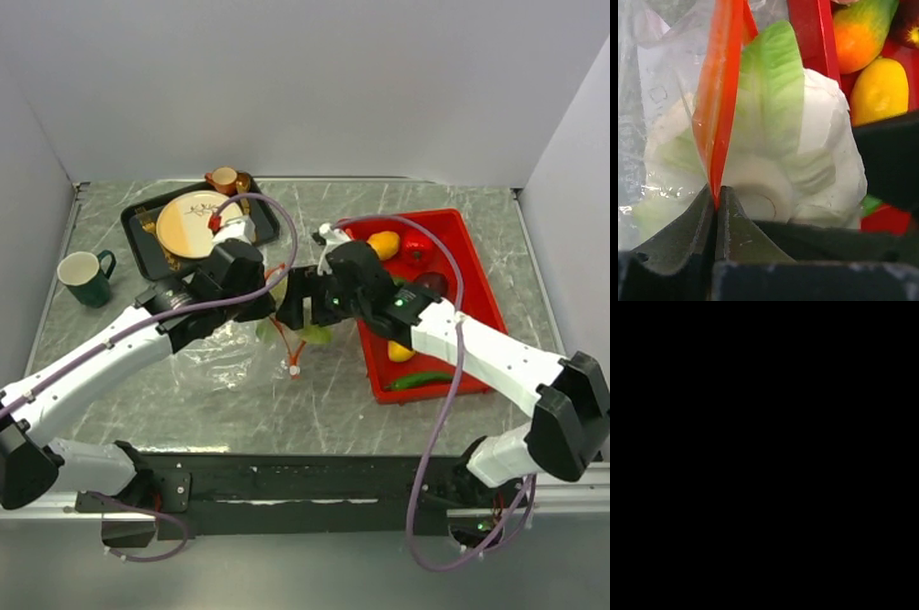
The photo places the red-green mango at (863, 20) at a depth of 0.366 meters.
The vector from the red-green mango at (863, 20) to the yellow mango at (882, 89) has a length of 0.075 meters.
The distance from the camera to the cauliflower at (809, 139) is 0.154 meters.
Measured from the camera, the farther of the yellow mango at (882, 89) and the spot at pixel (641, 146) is the yellow mango at (882, 89).
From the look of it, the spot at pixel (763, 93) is 0.149 meters from the camera.
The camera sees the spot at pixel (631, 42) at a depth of 0.315 meters.
